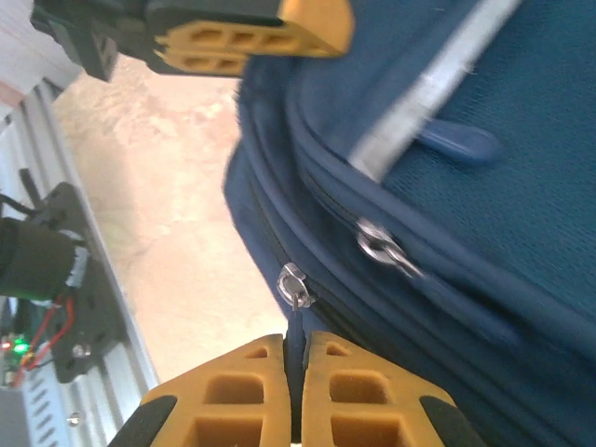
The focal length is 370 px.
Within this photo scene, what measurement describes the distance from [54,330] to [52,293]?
35mm

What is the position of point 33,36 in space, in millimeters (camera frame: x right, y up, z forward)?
(-336, 237, 468)

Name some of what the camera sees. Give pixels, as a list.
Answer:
- zipper slider [293,282]

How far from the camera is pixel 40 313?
33.6 cm

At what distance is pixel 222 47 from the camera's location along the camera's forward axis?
0.12 metres

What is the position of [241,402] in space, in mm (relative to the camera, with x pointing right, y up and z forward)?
(-11, -37, 73)

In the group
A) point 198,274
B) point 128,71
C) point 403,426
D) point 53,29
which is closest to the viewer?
point 403,426

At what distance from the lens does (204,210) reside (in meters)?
0.30

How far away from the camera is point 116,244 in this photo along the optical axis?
33.5 centimetres

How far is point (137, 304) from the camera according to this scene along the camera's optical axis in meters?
0.30

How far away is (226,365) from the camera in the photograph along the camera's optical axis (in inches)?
2.96

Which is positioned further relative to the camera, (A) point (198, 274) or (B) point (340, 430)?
(A) point (198, 274)

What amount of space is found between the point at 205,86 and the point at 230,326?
0.23 meters

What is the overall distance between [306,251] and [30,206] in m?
0.41

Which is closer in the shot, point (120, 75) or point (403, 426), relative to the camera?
point (403, 426)

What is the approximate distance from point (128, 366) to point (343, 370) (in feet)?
0.87

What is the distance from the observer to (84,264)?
0.33 m

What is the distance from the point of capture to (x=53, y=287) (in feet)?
1.01
